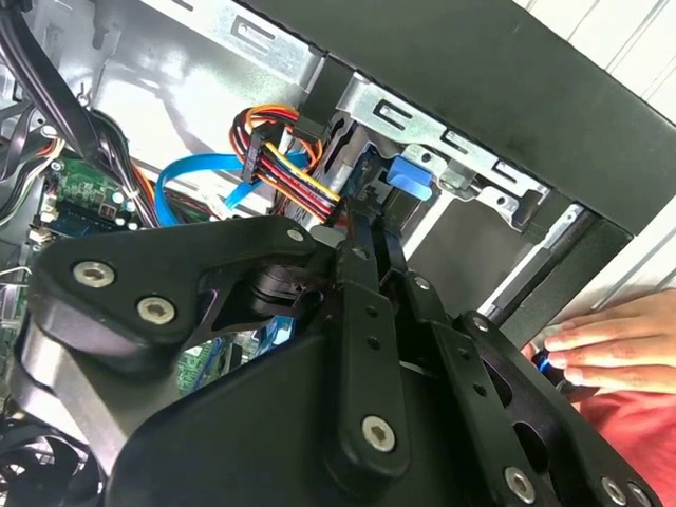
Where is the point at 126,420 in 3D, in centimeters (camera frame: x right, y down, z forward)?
(-3.2, 2.6, 6.3)

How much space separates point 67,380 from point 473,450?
0.068m

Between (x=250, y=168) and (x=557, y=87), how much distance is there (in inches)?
4.14

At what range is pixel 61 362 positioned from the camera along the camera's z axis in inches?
2.65

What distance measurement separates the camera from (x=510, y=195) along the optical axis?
0.159 meters

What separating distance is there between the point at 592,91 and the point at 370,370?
0.113 metres

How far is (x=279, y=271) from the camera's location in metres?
0.110

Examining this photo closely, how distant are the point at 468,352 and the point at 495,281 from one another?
0.303ft

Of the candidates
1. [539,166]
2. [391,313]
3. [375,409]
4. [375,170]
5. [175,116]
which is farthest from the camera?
[175,116]

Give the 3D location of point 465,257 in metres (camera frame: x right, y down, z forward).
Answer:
(0.070, 0.003, 0.227)

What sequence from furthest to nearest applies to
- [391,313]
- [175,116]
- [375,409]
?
[175,116] > [391,313] > [375,409]

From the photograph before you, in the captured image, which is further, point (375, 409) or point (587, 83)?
point (587, 83)

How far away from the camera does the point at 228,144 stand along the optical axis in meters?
0.302

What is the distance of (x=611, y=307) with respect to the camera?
39.9 cm

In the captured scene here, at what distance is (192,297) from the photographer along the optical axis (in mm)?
76

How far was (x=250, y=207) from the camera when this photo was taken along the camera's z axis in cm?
32.2

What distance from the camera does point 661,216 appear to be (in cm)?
36.0

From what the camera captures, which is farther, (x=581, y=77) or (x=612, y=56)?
(x=612, y=56)

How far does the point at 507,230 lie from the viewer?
19.2 cm

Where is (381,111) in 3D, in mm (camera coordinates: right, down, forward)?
(14, -43, 130)

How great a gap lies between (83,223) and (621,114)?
1.028ft
